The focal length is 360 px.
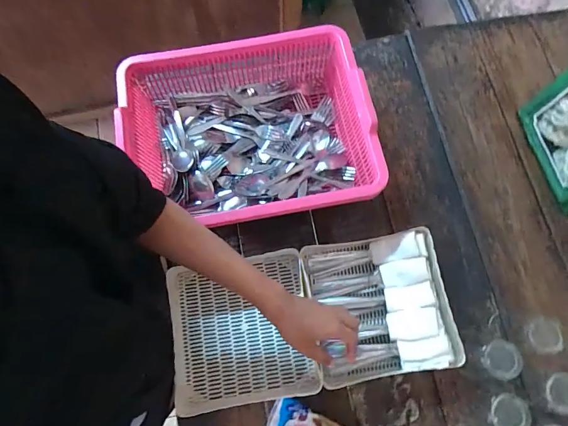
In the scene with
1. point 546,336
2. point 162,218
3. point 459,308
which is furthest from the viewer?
point 459,308

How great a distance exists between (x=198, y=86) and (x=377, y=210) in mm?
396

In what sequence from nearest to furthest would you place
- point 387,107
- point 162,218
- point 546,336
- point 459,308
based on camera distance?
point 162,218, point 546,336, point 459,308, point 387,107

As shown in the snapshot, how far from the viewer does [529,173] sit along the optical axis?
2.182ft

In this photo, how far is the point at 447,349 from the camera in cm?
51.9

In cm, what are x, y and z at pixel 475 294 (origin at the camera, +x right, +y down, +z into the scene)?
(32.3, 13.8, 60.9)

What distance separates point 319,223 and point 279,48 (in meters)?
0.313

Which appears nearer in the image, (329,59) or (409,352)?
(409,352)

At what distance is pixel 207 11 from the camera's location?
1.066 m

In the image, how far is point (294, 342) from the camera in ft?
1.517

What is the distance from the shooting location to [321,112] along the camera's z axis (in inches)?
26.33

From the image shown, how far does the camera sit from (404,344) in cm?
54.7

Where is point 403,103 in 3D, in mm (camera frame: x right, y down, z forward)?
(230, -212, 698)

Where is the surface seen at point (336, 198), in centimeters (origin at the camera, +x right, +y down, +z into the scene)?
(7.7, -2.1, 52.9)

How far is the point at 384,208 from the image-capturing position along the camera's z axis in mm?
651

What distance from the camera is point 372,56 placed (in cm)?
74.7

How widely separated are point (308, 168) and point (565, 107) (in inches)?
17.43

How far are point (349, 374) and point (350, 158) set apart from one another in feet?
1.148

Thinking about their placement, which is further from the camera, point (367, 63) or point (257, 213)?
point (367, 63)

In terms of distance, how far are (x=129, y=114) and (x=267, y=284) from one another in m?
0.357

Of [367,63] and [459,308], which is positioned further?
[367,63]

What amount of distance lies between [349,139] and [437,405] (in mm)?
465

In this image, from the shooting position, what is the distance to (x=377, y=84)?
2.358 feet
